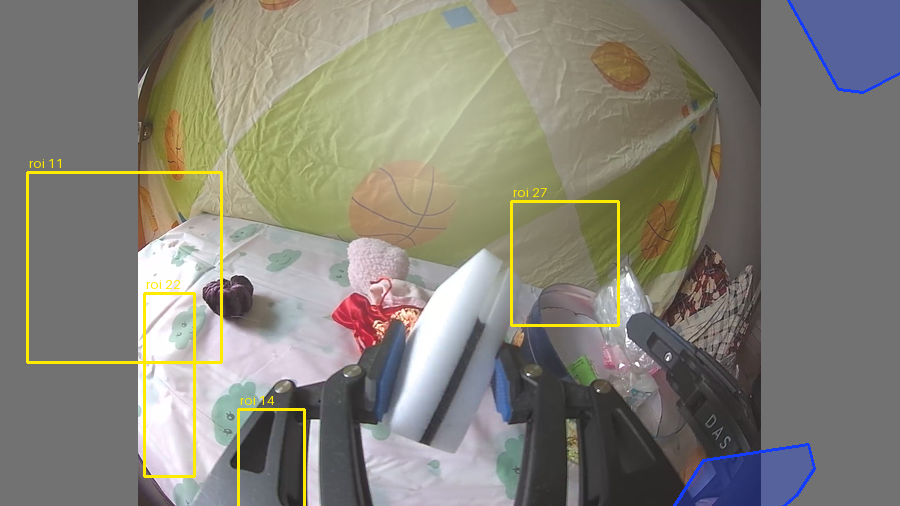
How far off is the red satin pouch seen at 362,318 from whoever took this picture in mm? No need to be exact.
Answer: 204
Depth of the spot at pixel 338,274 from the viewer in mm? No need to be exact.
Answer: 296
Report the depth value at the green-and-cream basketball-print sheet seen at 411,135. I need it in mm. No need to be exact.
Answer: 266
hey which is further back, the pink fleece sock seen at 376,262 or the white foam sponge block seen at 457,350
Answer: pink fleece sock
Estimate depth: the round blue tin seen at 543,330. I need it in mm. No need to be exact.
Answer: 196
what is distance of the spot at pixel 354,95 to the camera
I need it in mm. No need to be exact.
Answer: 230
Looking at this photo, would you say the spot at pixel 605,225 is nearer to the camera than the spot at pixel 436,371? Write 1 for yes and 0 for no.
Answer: 0
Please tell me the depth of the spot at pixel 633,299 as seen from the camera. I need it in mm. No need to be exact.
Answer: 114
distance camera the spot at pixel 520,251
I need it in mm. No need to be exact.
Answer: 398
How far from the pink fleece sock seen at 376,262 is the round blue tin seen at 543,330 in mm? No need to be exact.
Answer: 180
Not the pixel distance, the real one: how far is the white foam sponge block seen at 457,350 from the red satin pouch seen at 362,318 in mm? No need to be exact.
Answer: 143
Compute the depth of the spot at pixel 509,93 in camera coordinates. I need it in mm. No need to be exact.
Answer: 242
